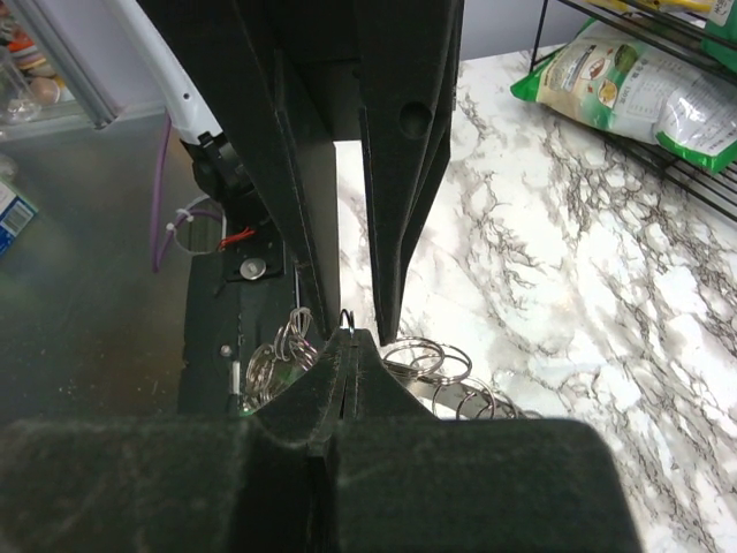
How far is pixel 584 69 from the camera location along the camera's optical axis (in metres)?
0.529

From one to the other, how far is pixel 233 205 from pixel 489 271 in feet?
0.981

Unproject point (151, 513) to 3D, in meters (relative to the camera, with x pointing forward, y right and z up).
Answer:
(0.029, -0.015, -0.015)

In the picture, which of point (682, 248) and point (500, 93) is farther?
point (500, 93)

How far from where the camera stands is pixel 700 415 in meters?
0.392

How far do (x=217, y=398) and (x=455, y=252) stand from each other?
11.64 inches

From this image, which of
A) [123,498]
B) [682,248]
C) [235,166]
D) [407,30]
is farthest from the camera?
[682,248]

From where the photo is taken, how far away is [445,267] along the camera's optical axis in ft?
1.650

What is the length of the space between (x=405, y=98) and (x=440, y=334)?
37.2cm

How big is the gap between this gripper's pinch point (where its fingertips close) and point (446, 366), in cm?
31.0

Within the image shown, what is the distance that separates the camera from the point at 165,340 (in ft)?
1.605

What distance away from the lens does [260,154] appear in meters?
0.121

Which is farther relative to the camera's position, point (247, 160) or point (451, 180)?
point (451, 180)

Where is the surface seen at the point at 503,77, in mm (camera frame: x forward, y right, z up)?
(672, 198, 301)

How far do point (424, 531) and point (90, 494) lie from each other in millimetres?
23

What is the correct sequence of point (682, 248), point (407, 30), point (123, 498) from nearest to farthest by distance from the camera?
point (123, 498) → point (407, 30) → point (682, 248)

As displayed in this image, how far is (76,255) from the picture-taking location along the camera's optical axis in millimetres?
569

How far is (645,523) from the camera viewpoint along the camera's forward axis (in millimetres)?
29

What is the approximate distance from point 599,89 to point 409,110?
0.521 meters

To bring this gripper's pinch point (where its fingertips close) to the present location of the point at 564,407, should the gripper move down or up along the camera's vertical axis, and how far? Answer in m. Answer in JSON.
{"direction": "down", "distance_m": 0.097}

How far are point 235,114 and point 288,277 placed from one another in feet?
1.345

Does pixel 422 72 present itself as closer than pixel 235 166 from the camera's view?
Yes

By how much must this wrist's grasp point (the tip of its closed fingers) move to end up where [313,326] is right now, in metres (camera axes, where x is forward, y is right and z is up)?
(0.327, -0.055, -0.030)

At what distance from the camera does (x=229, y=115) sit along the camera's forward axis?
11.3 cm

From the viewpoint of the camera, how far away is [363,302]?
49.1cm

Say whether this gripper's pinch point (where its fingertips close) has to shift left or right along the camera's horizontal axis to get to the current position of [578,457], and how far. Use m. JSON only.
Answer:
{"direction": "right", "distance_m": 0.021}

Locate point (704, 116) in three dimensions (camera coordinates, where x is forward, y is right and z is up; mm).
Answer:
(461, 343, 167)
